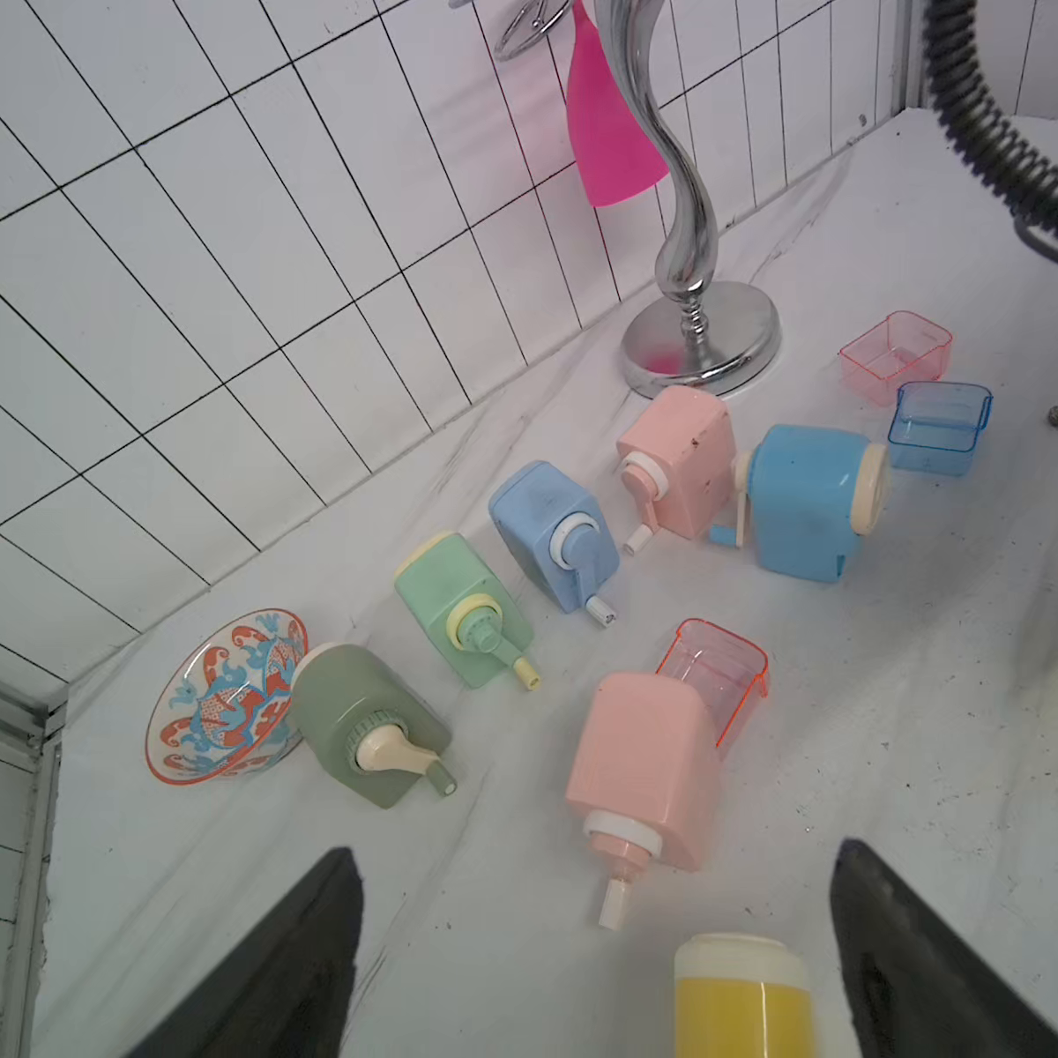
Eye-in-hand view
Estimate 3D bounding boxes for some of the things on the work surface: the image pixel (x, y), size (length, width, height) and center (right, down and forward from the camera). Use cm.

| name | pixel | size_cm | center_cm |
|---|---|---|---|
| pink soap dispenser bottle | [644, 783] | [8.9, 5.2, 7.8] | [5.7, 12.4, 27.3] |
| light green dispenser bottle | [365, 727] | [6.5, 6.5, 8.2] | [-8.4, 11.0, 35.5] |
| blue dispenser bottle | [809, 495] | [8.6, 4.2, 8.3] | [15.7, -0.6, 34.0] |
| light green dispenser bottle | [460, 604] | [7.6, 5.2, 7.8] | [-3.3, 5.8, 38.0] |
| blue dispenser bottle | [555, 530] | [7.2, 5.6, 7.8] | [2.3, 1.3, 39.4] |

